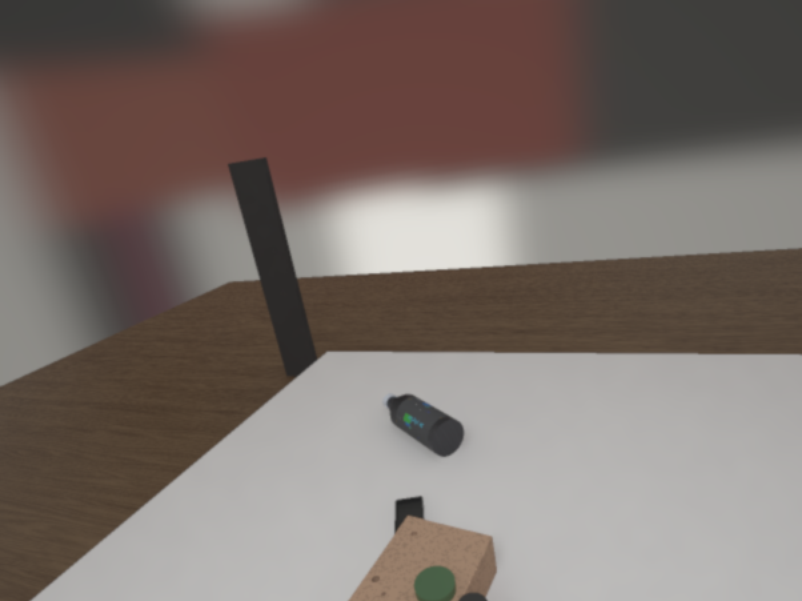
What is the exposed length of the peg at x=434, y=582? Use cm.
1 cm
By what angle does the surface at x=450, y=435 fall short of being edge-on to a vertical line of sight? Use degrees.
0 degrees
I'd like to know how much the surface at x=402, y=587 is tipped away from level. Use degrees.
0 degrees
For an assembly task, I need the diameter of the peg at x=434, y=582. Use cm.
5 cm
